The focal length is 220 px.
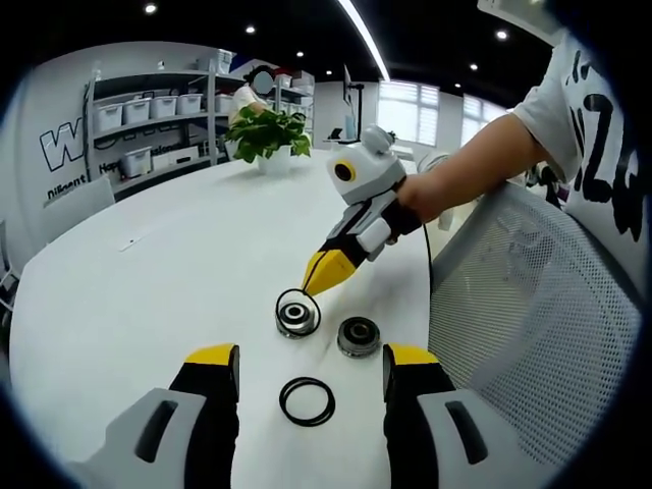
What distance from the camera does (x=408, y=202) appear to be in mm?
230

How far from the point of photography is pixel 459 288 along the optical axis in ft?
0.820

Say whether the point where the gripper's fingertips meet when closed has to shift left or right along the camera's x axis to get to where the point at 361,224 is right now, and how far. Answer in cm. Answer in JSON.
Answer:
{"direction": "right", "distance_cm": 3.5}

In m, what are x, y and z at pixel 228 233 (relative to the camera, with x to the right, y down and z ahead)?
(-0.184, -0.028, 0.400)

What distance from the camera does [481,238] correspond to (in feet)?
0.825

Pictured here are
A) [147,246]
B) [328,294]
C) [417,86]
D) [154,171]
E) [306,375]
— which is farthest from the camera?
[417,86]

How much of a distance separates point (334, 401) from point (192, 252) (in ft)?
1.094

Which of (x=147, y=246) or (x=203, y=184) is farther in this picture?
(x=203, y=184)

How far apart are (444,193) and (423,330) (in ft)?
0.572

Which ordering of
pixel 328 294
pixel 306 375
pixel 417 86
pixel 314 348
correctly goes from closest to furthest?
pixel 306 375 → pixel 314 348 → pixel 328 294 → pixel 417 86

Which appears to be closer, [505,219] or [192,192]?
[505,219]

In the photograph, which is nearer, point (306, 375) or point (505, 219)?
point (306, 375)

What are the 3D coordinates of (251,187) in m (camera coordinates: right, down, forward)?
(-0.239, -0.204, 0.687)

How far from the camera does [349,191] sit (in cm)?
24.9

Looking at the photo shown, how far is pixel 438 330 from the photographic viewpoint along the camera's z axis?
231mm

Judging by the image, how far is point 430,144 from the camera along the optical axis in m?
4.409

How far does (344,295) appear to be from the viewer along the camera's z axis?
0.267 metres

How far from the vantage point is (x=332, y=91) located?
4.424m

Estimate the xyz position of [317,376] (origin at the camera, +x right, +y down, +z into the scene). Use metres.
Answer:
(-0.004, 0.117, 0.172)

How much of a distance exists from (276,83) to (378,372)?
4.006 m

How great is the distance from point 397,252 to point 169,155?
2.621m

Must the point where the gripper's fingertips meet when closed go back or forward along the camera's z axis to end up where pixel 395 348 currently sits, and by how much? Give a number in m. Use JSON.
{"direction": "back", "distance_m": 0.022}

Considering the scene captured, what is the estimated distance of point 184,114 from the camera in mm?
1595

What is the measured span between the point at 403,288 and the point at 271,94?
4055mm

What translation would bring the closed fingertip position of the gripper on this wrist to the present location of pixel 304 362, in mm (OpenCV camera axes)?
(-20, 50, 70)

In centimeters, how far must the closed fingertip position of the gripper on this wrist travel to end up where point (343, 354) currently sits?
9.3

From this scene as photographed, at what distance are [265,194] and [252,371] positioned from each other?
543mm
